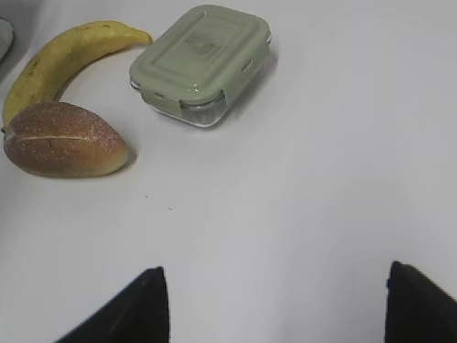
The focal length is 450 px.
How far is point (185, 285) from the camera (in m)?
0.366
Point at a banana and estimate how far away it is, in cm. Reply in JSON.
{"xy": [62, 55], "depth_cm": 49.5}
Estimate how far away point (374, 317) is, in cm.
34.3
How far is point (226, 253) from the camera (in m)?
0.381
